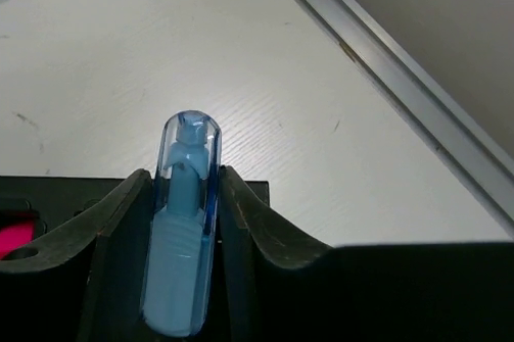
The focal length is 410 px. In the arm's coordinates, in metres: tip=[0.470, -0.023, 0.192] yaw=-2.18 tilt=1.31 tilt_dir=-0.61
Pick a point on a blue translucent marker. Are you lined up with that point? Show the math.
Blue translucent marker: at (180, 258)
Spot straight below the gripper: (185, 176)
Offset right in the picture ≈ -0.002 m
Offset up in the picture ≈ -0.028 m
Picture right, in the arm's axes = (cos(yaw), sin(yaw)) = (cos(-2.18), sin(-2.18)) = (-0.572, -0.820)
Picture up, in the arm's axes = (-sin(yaw), cos(yaw)) = (0.820, -0.572)
Move = offset right × picture right + offset up × picture up = -0.002 × (-0.572, -0.820) + (-0.028) × (0.820, -0.572) = (-0.022, 0.018) m
Target = tip + move = (0.470, -0.023) + (-0.022, 0.018) = (0.448, -0.005) m
Distance to move = √((-0.022)² + 0.018²) = 0.028 m
Lined up (within 0.02 m)? 0.028 ≥ 0.02, so no
